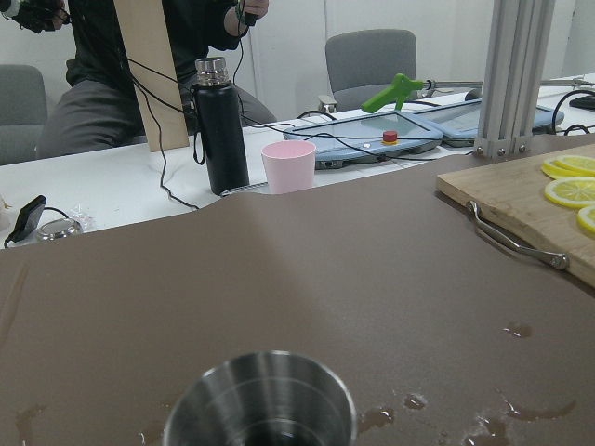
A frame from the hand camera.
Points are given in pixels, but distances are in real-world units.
- range the spot at (30, 110) to the spot at (175, 293): 195 centimeters.
- the spot at (75, 352) distance from viewpoint: 30 centimeters.
- depth difference (the spot at (238, 240) farther than the spot at (175, 293)): 7 centimeters.
